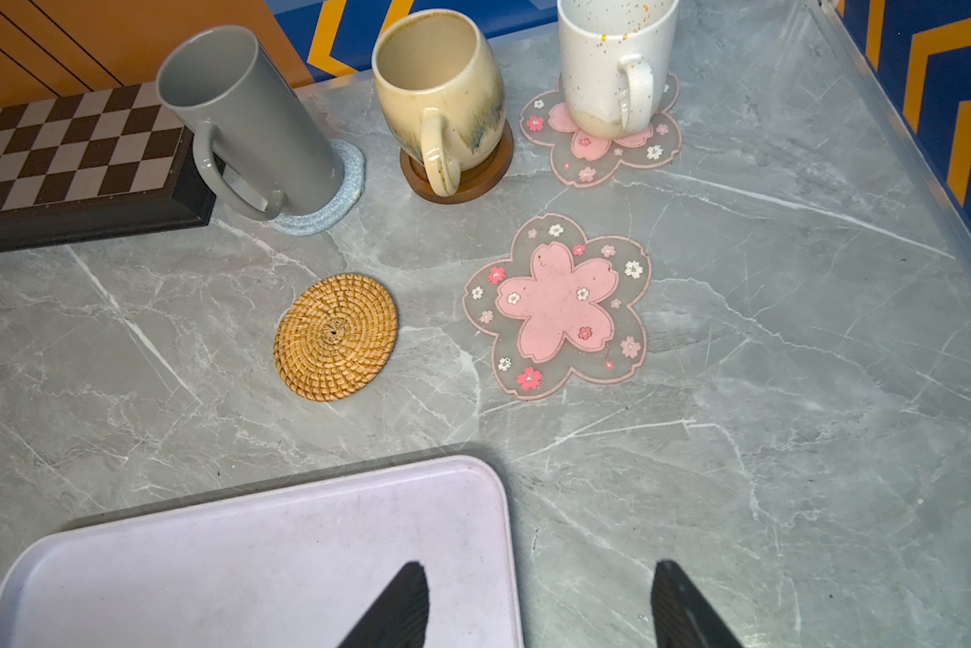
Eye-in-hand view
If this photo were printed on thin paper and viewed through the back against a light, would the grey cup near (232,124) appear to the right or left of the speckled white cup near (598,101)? right
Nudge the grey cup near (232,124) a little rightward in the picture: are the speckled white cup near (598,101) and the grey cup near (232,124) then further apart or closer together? closer together
